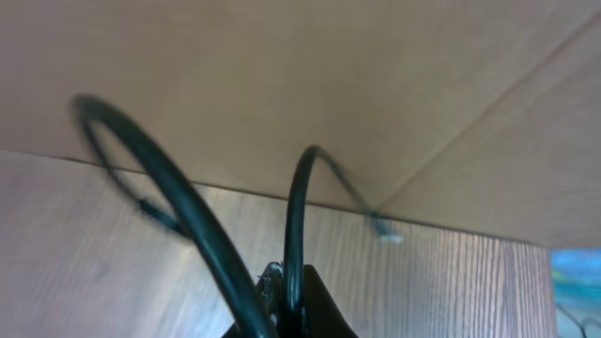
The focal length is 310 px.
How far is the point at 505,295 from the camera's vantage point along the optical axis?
0.320m

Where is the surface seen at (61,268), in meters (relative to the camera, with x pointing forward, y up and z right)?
(0.332, -0.111, -0.260)

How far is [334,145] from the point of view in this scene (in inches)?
8.66

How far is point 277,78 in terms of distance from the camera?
167mm

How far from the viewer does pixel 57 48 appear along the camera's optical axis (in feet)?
0.578

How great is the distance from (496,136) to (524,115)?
0.86 inches

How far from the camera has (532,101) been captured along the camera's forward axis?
14.9cm

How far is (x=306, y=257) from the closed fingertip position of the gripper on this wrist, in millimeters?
250

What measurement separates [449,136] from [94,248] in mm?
373

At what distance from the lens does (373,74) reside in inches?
5.95

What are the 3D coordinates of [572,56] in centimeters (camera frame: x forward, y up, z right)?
(12.2, 4.5, 11.0)

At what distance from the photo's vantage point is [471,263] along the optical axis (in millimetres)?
332

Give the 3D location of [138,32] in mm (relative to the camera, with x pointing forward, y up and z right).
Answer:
(151, 67, -79)

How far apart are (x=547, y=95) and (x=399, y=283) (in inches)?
9.50

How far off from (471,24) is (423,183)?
0.154m

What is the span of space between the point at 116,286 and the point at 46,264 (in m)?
0.086

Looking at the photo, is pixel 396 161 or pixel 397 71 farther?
pixel 396 161

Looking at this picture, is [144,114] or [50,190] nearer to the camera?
[144,114]

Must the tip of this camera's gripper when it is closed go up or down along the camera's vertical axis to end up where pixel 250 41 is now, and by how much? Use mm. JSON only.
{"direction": "up", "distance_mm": 95}

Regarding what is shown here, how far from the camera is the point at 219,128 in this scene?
230 mm

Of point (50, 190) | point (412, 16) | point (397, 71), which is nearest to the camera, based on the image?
point (412, 16)

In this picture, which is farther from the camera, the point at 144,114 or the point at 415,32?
the point at 144,114

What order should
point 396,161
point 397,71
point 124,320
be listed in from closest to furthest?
1. point 397,71
2. point 396,161
3. point 124,320

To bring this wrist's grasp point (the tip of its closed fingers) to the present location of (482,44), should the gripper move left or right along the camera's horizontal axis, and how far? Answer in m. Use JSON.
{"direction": "right", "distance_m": 0.075}

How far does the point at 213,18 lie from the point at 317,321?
0.422ft

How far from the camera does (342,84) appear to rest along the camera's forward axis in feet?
0.528

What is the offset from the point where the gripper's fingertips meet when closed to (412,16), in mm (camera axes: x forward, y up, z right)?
(22, 93, 44)
